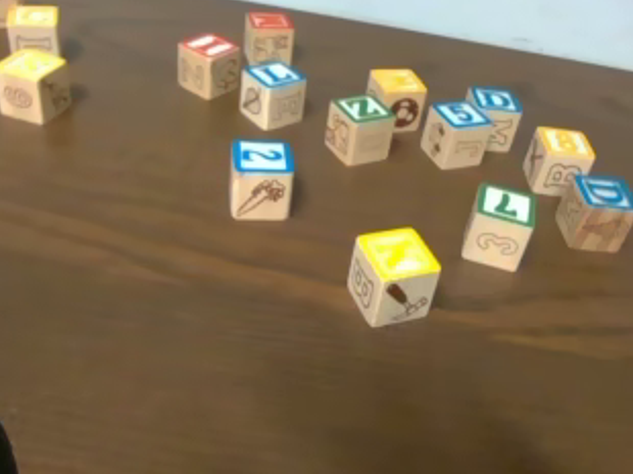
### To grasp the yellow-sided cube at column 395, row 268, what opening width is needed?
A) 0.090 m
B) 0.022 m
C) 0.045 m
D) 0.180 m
C)

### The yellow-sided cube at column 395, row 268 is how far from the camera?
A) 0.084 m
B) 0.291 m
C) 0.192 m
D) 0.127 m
B)

